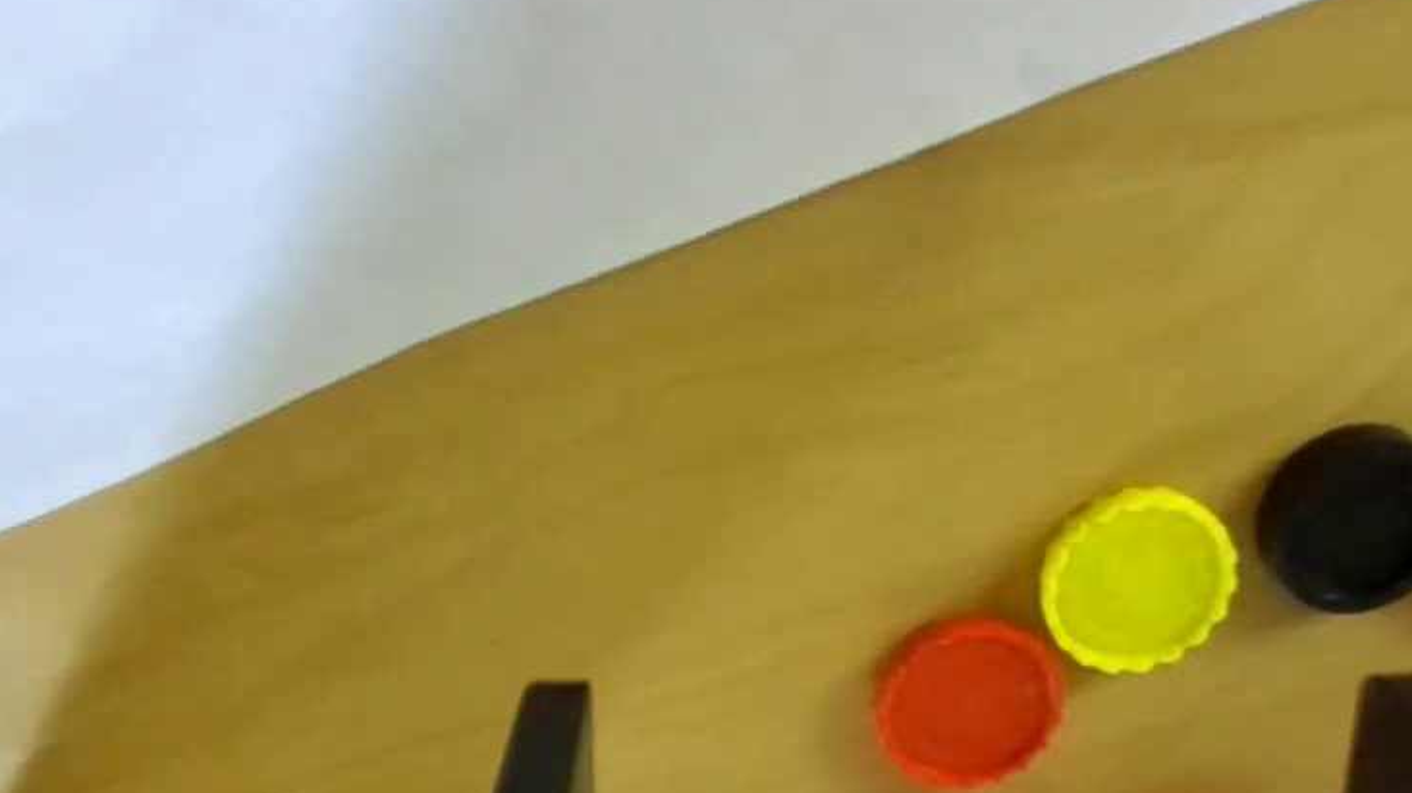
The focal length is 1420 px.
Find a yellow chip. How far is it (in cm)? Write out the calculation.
Location: (1139, 574)
Edges: (1042, 580), (1235, 580)
Span in the image = 1235 - 1042 = 193 px
Real span ≈ 3.2 cm
Distance = focal length · real span / span in the image = 1420 · 3.2 / 193 = 23.5 cm
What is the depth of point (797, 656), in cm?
23.7
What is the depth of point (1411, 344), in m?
0.224
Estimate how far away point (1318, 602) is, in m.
0.236
